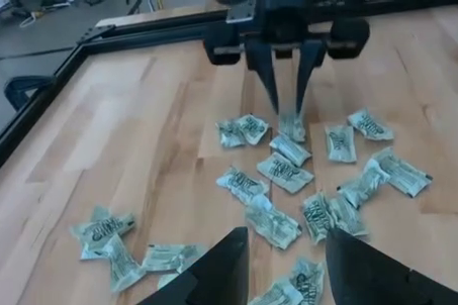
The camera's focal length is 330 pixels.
Teleop check — nudging the hand 56 millimetres forward, would it still be short of the packet at [288, 293]?
Yes
Which one, up or down in the camera frame, makes the tool point straight at the packet at [288, 293]?
It's down.
